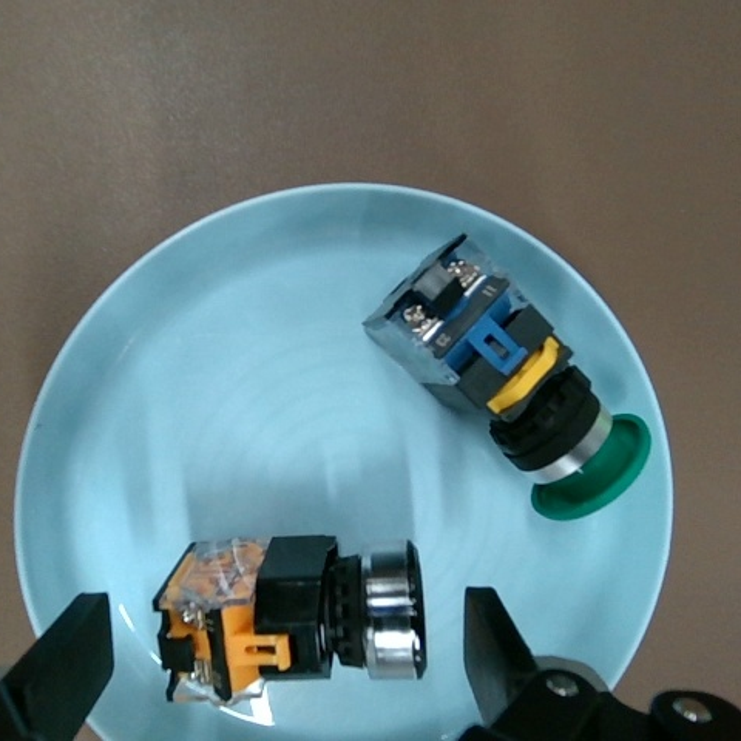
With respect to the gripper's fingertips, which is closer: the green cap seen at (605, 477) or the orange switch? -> the orange switch
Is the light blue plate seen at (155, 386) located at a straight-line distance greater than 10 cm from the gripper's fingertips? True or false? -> false
